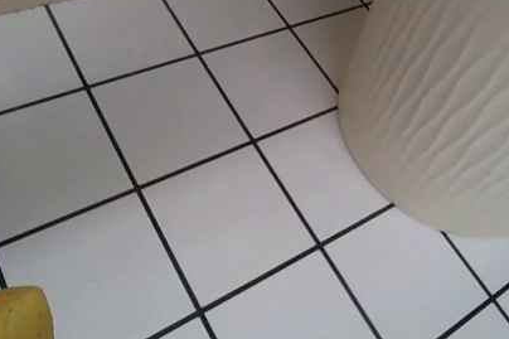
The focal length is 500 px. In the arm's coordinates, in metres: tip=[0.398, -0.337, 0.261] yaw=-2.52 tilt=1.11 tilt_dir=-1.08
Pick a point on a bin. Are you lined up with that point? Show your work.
Bin: at (490, 91)
Spot straight below the gripper: below the image
Offset right in the image ~ 0.142 m
Offset up in the image ~ 0.158 m
Image right, in the arm's axes = (cos(yaw), sin(yaw)) = (cos(-2.52), sin(-2.52)) = (-0.813, -0.582)
Image up, in the arm's axes = (-sin(yaw), cos(yaw)) = (0.582, -0.813)
Move = offset right * image right + offset up * image up = 0.142 * (-0.813, -0.582) + 0.158 * (0.582, -0.813) = (-0.023, -0.211) m
Target = tip + move = (0.398, -0.337) + (-0.023, -0.211) = (0.375, -0.548) m
Length of the move = sqrt((-0.023)**2 + (-0.211)**2) = 0.212 m
Lined up (within 0.02 m)? 0.212 >= 0.02, so no
